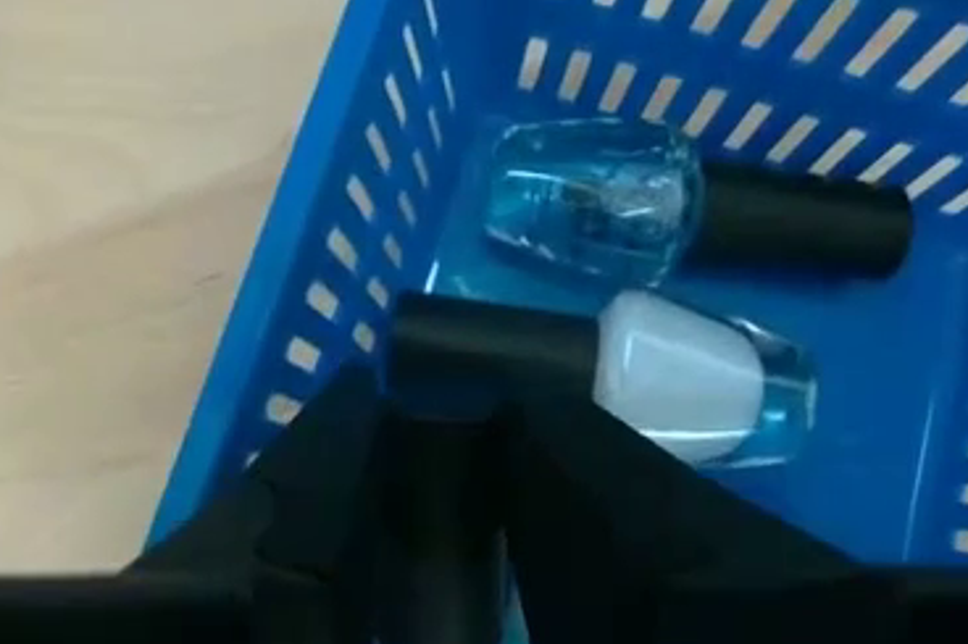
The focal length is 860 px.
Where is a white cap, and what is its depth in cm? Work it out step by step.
Pixel: (695, 374)
Endpoints: (598, 321), (756, 426)
Apparent size = √((756 − 598)² + (426 − 321)²) = 190 px
True size ≈ 2.8 cm
Depth = focal length × true size / apparent size = 860 × 2.8 / 190 = 12.7 cm
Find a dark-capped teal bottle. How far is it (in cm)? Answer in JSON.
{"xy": [445, 603], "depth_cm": 9.5}
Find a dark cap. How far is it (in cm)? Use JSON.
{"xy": [803, 222], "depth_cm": 13.2}
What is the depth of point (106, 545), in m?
0.14
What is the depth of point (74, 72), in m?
0.16
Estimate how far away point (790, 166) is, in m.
0.14
